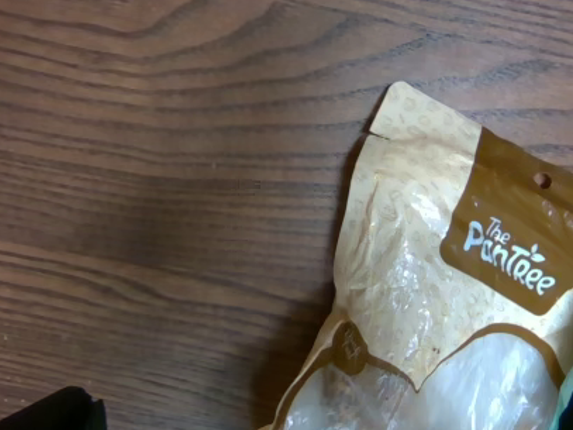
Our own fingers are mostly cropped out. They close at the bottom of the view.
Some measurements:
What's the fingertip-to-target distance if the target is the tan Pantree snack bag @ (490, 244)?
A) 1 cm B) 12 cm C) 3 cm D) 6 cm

B) 12 cm

